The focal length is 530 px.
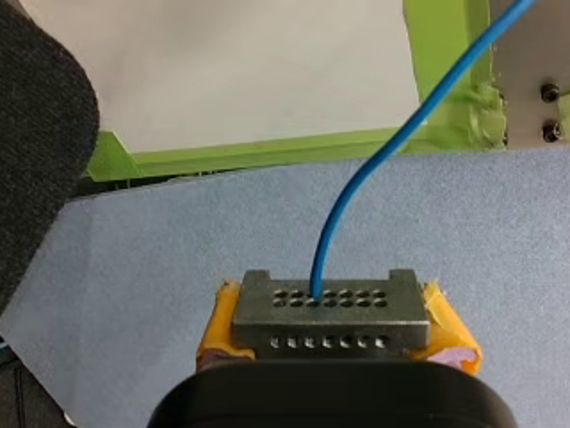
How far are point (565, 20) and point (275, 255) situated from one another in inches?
11.13

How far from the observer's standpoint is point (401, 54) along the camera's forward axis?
31.6 cm

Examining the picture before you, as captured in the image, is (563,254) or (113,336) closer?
(563,254)

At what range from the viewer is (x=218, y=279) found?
1.616 ft

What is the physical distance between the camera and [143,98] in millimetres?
402

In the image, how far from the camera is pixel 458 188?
404 mm

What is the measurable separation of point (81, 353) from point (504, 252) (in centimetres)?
44.3

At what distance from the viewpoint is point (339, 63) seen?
0.333 metres

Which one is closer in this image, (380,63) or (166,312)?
(380,63)

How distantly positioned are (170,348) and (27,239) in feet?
0.748

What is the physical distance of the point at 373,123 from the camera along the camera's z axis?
0.365 meters

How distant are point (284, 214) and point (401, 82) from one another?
0.513 feet

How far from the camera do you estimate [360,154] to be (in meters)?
0.391

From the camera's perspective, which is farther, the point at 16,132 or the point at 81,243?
the point at 81,243

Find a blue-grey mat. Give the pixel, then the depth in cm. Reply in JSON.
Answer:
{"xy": [517, 268], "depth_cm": 43.6}

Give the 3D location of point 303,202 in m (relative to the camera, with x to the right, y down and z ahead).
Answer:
(0.015, -0.009, 0.434)

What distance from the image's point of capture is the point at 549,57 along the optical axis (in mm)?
292

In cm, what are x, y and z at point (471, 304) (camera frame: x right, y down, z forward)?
(16.5, 8.0, 46.6)

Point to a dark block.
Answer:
(332, 309)
